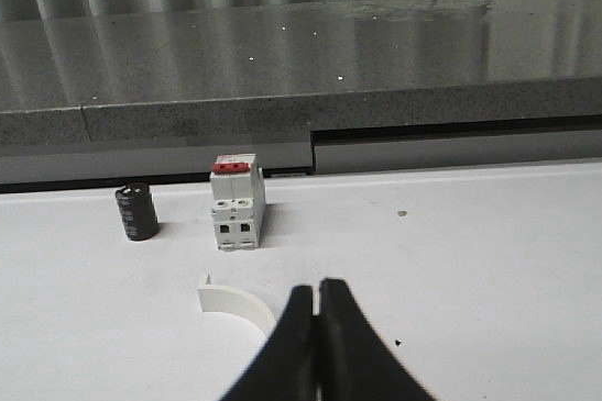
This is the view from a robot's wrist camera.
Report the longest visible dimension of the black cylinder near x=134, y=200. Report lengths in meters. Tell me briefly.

The actual length of the black cylinder near x=134, y=200 is close to 0.053 m.

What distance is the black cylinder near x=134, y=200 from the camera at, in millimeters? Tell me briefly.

Along the camera's viewing axis, the black cylinder near x=134, y=200 is 484 mm out.

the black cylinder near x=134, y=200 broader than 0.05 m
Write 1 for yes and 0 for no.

0

